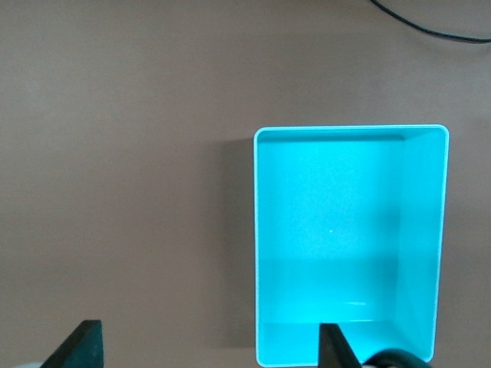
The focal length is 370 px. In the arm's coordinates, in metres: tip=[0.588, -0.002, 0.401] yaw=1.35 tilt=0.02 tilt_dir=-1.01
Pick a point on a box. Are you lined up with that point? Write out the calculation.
Box: at (426, 242)
Going straight down, the gripper lands at: (231, 201)
Offset right in the picture ≈ 0.262 m
Offset up in the picture ≈ -0.048 m
Picture right, in the arm's axes = (cos(yaw), sin(yaw)) = (cos(1.35), sin(1.35)) = (0.219, 0.976)
Picture up, in the arm's axes = (-sin(yaw), cos(yaw)) = (-0.976, 0.219)
Move = offset right × picture right + offset up × picture up = 0.262 × (0.219, 0.976) + (-0.048) × (-0.976, 0.219) = (0.104, 0.245) m
New position = tip + move = (0.588, -0.002) + (0.104, 0.245) = (0.692, 0.243) m
Distance to move = √(0.104² + 0.245²) = 0.266 m
Lined up (within 0.02 m)? 0.266 ≥ 0.02, so no
